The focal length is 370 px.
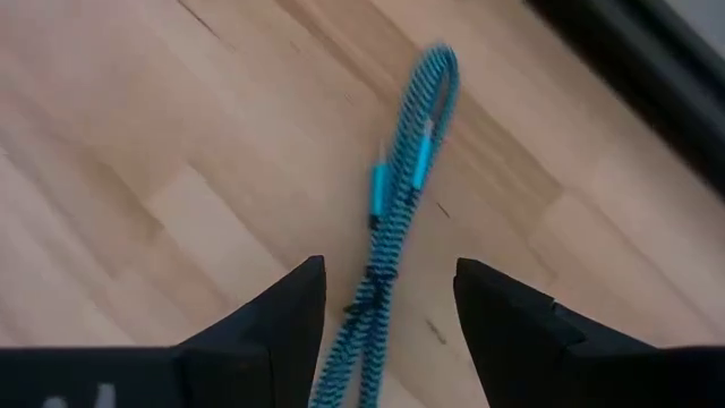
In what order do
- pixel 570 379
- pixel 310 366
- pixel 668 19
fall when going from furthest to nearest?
pixel 668 19 → pixel 310 366 → pixel 570 379

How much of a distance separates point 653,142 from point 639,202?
0.024m

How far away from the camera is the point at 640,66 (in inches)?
5.21

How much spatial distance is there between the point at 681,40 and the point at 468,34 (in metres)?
0.074

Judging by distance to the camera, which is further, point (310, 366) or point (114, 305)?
point (114, 305)

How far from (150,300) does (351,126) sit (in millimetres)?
99

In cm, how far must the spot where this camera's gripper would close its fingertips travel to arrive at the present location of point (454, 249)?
3.7

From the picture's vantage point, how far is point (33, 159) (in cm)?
13.8

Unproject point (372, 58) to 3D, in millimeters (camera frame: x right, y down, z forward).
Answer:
(5, -56, 138)

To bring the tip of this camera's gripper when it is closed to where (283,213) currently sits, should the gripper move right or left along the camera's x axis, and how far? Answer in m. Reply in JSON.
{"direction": "left", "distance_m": 0.039}

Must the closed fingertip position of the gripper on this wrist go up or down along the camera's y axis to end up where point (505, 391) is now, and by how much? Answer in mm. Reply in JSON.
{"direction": "down", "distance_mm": 21}

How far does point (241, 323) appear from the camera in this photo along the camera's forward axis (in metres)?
0.065

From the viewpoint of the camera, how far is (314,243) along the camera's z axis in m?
0.136

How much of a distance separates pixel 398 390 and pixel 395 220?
0.064 metres

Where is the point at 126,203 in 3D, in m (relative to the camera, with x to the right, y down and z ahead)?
(-0.087, -0.002, 0.137)

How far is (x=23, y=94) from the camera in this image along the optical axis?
0.139 meters

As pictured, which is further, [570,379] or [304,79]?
[304,79]

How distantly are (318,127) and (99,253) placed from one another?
95 millimetres

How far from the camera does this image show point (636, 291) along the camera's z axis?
13.6 cm

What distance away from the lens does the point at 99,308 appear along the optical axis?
136 millimetres

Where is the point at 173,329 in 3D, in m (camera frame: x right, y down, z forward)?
(-0.069, 0.045, 0.135)

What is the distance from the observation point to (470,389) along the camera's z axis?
0.134m

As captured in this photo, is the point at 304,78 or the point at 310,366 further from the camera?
the point at 304,78

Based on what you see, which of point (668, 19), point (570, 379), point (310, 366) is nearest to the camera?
point (570, 379)

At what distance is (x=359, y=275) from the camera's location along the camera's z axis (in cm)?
13.6

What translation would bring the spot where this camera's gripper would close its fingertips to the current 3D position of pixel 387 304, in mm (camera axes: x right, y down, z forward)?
(-1, 14, 16)

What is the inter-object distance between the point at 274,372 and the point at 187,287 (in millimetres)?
91
